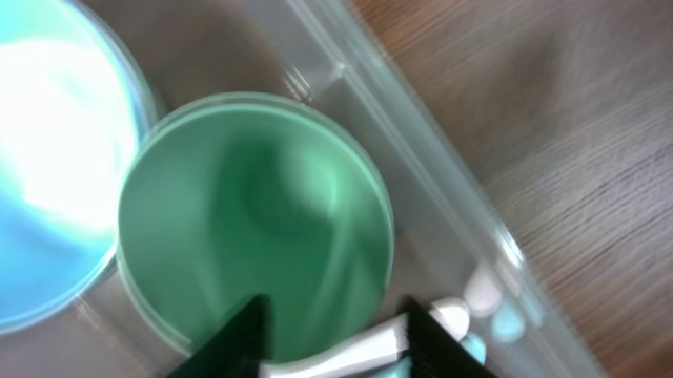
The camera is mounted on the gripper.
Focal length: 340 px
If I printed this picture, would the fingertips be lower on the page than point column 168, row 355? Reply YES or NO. NO.
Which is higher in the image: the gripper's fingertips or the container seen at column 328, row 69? The container seen at column 328, row 69.
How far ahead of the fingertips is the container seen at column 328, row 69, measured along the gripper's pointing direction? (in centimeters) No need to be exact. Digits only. 11
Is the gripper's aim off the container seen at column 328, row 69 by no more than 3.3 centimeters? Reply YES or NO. NO.
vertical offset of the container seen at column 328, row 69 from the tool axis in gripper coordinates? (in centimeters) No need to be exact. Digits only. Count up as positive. 5
